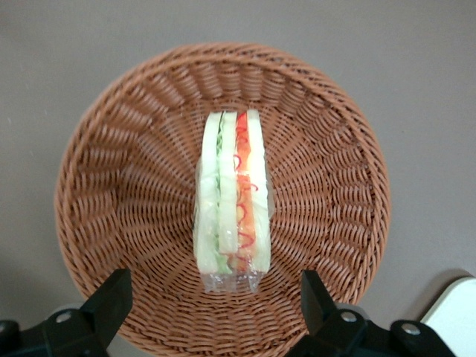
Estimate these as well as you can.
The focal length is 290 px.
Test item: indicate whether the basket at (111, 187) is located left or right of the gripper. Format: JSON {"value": "left"}
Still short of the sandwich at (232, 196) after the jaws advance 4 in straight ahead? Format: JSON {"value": false}
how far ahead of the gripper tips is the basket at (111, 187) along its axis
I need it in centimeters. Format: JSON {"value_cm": 12.4}
